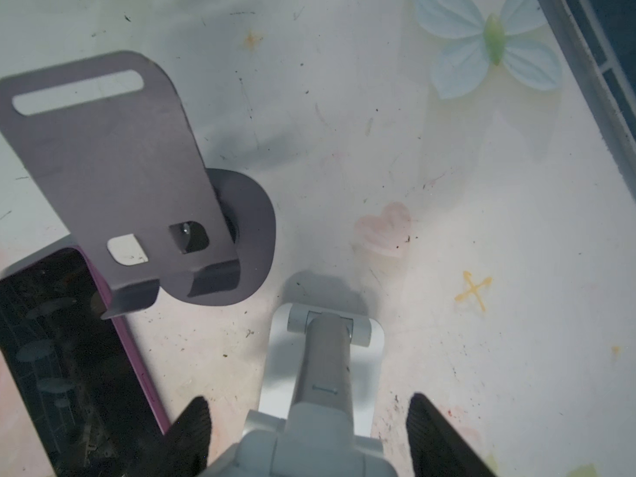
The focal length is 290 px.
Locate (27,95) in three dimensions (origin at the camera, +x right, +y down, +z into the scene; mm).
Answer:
(-90, -41, 87)

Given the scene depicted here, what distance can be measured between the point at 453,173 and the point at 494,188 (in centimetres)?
2.8

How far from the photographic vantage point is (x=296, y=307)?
0.177 meters

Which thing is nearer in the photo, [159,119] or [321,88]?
[159,119]

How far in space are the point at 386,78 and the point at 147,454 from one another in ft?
0.880

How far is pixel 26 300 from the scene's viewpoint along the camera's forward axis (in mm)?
172

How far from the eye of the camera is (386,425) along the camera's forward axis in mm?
185

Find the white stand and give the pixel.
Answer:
(326, 362)

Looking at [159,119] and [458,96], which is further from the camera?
[458,96]

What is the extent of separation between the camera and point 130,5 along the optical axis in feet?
0.634

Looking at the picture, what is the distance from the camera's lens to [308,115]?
19.4 cm

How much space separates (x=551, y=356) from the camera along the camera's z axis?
0.629 feet

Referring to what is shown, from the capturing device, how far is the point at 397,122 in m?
0.196

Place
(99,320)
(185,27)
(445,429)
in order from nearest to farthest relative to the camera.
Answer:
(445,429) → (99,320) → (185,27)

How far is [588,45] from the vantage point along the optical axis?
0.253m

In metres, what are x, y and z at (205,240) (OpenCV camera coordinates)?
(-0.049, 0.001, 0.126)

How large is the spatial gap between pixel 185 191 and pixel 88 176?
0.033m

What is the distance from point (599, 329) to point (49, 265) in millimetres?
348
